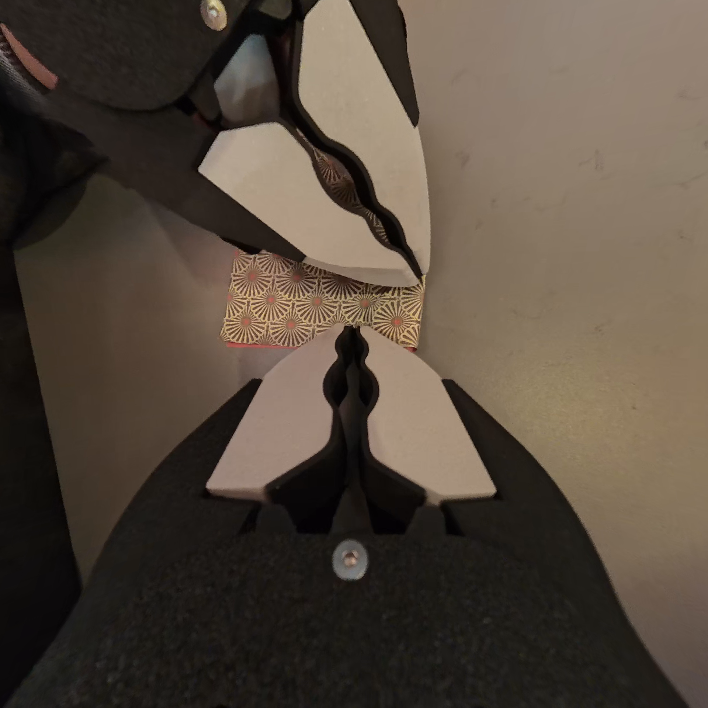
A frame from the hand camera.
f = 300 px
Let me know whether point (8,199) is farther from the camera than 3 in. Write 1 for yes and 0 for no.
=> 1
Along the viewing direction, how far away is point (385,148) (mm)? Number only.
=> 100
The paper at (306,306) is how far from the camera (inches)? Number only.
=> 6.1
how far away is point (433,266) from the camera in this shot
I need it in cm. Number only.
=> 14.4
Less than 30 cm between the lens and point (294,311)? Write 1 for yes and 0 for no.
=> 1
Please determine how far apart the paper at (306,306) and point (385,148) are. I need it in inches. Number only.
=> 3.1
